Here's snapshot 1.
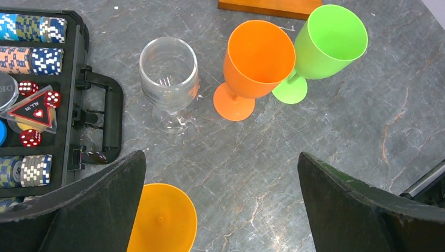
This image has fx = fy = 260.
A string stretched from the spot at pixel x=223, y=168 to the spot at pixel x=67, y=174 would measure 22.3 centimetres.
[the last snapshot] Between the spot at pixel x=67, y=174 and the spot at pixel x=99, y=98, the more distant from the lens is the spot at pixel x=99, y=98.
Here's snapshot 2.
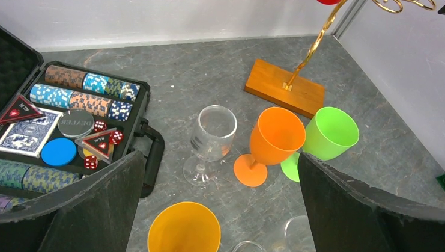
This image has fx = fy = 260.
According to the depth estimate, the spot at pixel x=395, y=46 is 78.8 centimetres from the camera.
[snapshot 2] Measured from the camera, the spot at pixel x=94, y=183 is 9.8 centimetres away.
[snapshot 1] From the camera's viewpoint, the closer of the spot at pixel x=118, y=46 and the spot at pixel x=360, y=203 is the spot at pixel x=360, y=203.
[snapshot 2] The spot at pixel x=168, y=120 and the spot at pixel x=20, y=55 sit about 30.6 centimetres from each other.
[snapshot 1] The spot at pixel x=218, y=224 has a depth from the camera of 40.2 centimetres.
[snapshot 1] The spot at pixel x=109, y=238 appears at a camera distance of 10.2 centimetres.
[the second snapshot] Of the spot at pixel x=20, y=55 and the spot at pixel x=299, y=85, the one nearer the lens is the spot at pixel x=20, y=55.
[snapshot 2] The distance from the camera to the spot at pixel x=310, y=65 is 80.1 centimetres.
